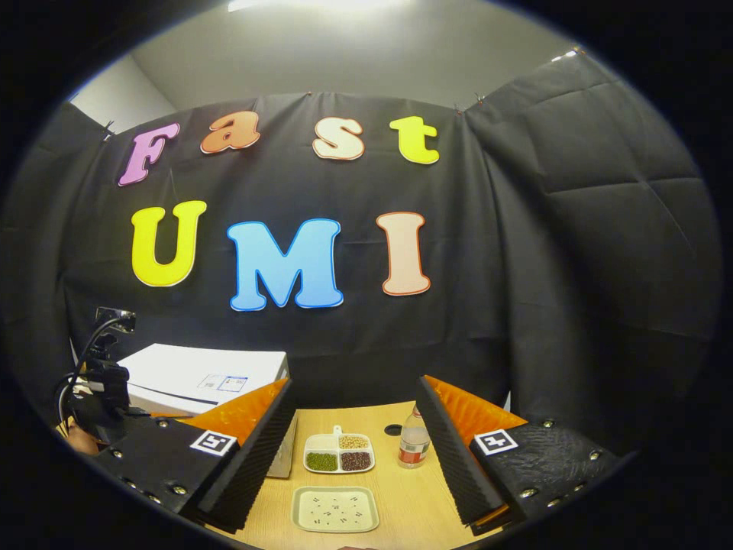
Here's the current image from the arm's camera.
Could you check which is nearer to the camera, the spot at [453, 166] or the plastic bottle at [413, 444]? Tell me briefly.

The nearer one is the plastic bottle at [413, 444].

How far into the scene is the spot at [456, 334], counting from the camera? Tell me briefly.

Close to 0.807 m.

How far away does the microwave oven at [202, 374] sit from the point where this was shot? Tell me briefly.

Looks like 0.372 m.

the camera and the spot at [247, 379] less than 0.2 m apart? (yes/no)

No

Any idea how far the microwave oven at [202, 374] is from the plastic bottle at [413, 444]? Tell me briefly.

Looks like 0.442 m.

Checking: how far is the spot at [478, 376] from my camera right now? Tell me briefly.

Estimated at 0.749 m.

